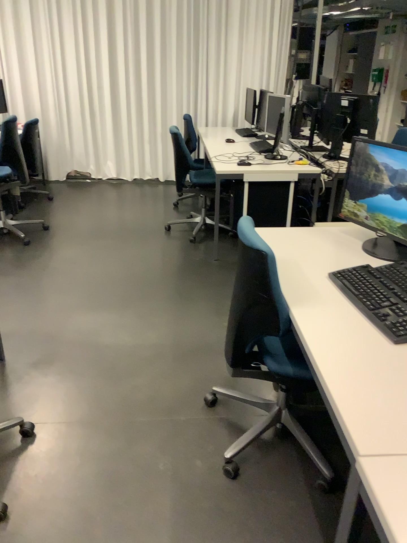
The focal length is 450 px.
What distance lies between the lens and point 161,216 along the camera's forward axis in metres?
4.62

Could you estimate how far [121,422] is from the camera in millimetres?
2000

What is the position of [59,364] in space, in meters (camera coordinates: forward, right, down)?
(2.36, -0.75, 0.52)

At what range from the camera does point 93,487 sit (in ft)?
5.54

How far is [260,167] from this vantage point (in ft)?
11.4

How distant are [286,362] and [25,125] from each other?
3264mm

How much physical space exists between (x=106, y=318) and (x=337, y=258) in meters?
1.54

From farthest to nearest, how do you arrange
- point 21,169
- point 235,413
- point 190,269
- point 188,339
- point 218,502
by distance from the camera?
point 21,169 > point 190,269 > point 188,339 > point 235,413 > point 218,502

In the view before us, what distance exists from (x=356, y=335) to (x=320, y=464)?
660 mm

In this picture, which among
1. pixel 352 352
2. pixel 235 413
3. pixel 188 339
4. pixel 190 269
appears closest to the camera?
pixel 352 352

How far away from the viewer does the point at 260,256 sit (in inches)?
58.5

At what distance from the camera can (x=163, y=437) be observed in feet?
6.33

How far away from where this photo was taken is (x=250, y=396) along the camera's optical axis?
82.5 inches

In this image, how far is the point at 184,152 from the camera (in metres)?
3.93

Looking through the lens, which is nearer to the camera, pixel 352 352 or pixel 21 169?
pixel 352 352

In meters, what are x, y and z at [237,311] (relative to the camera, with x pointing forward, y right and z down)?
(1.63, 0.13, 0.17)

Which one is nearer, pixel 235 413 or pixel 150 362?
pixel 235 413

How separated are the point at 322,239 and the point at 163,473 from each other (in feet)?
3.92

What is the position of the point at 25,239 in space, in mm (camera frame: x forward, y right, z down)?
(3934, -1546, -226)

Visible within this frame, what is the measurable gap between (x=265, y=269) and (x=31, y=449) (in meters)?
1.22

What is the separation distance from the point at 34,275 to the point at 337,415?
277cm

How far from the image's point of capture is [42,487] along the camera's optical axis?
1.68 metres

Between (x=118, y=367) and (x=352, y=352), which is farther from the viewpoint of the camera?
(x=118, y=367)
